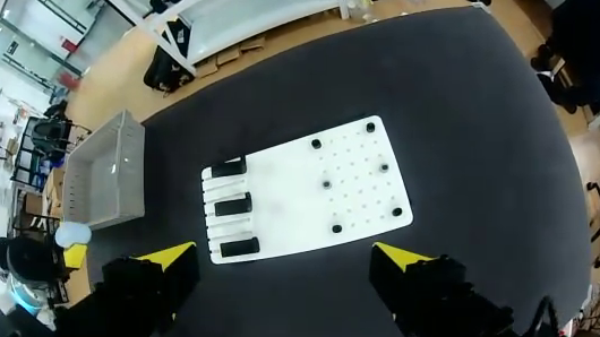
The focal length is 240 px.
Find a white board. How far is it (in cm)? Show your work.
Pixel: (309, 191)
Opposite edges: (285, 143), (315, 249)
Span in pixels = sqrt((315 - 285)**2 + (249 - 143)**2) = 110 px
True span ~ 15.7 cm
Distance from the camera = focal length * true span / span in pixels = 240 * 15.7 / 110 = 34.3 cm
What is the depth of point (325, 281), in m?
0.289
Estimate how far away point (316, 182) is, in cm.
32.6
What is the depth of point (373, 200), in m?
0.297
